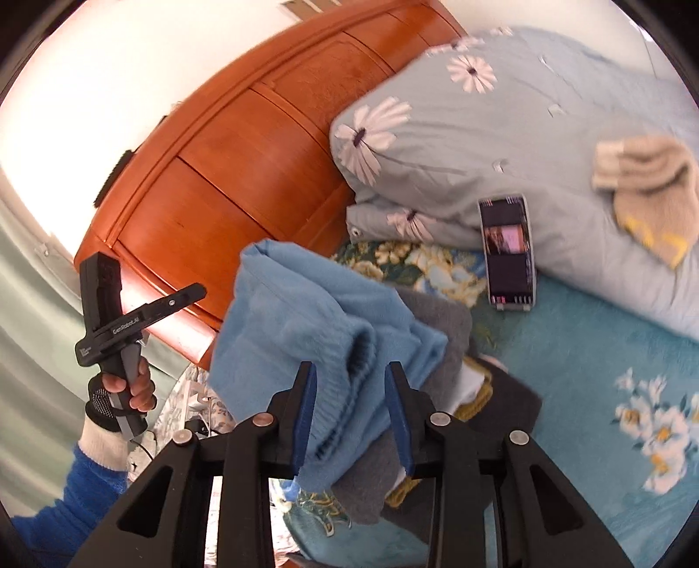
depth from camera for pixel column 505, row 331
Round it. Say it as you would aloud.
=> Thirty-two centimetres.
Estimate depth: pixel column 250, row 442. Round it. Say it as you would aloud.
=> Six centimetres.
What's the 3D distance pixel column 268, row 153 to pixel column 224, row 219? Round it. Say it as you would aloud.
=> Twenty centimetres.
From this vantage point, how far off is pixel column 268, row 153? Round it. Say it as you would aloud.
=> Fifty-eight centimetres.
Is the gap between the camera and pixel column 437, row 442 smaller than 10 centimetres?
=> Yes.
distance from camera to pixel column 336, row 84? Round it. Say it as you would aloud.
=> Fifty-six centimetres.
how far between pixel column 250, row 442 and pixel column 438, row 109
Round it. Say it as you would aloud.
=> Fifty-nine centimetres.
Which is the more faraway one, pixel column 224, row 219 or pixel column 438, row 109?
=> Pixel column 224, row 219.
